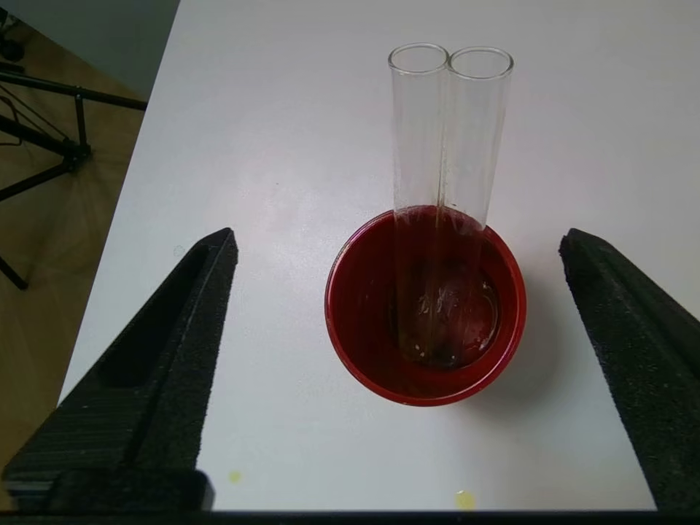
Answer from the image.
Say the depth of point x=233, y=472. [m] 0.301 m
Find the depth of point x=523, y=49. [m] 0.289 m
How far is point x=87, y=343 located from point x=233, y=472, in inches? 5.9 in
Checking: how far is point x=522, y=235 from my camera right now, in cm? 27.2 cm
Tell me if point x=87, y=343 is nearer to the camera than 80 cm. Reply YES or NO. YES
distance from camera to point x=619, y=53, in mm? 272 mm
